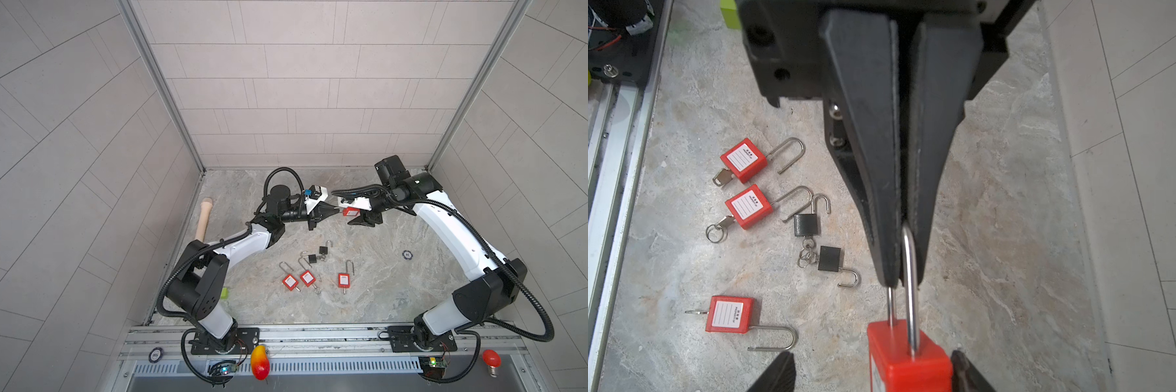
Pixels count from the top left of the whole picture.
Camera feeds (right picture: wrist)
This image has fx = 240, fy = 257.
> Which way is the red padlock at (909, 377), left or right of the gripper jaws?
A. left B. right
B
